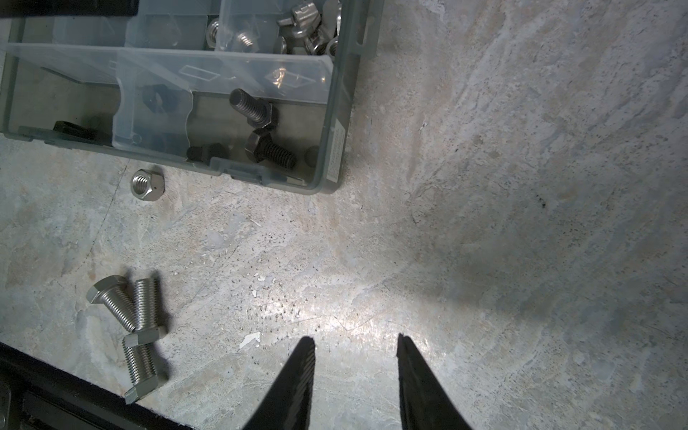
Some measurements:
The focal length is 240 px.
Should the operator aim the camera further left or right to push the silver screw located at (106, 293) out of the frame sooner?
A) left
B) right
B

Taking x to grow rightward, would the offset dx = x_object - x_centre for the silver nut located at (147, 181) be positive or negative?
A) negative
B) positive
A

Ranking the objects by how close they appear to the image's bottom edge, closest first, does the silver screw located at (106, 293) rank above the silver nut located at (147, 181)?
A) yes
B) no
A

